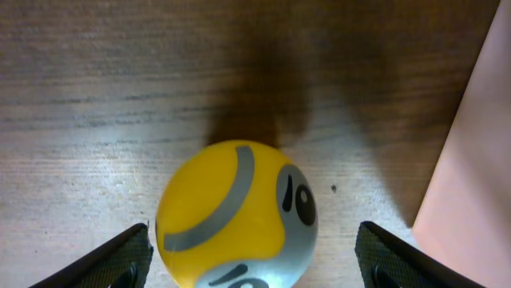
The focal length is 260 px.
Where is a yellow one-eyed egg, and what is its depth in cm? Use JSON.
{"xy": [236, 214], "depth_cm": 7.2}
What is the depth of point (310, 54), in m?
0.095
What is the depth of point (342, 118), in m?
0.108
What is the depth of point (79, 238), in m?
0.154
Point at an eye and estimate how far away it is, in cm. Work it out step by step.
Pixel: (304, 200)
Edges: (300, 185), (310, 225)
Apparent size = sqrt((310 - 300)^2 + (225 - 185)^2) = 41 px
True size: about 1.3 cm
Distance from the camera = focal length * true size / apparent size = 260 * 1.3 / 41 = 8.2 cm
